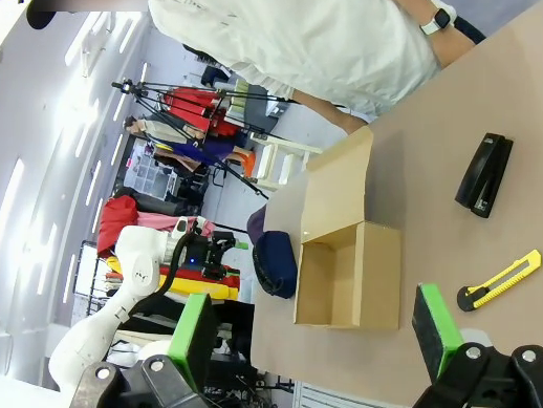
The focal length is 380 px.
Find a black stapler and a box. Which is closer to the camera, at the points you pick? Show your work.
Black stapler: pixel (480, 184), depth ≈ 49.1 cm
Box: pixel (360, 258), depth ≈ 63.1 cm
Depths: 49.1 < 63.1
Closer to the camera: black stapler
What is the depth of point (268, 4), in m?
0.63
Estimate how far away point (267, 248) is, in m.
1.08
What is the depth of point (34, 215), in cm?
366.4
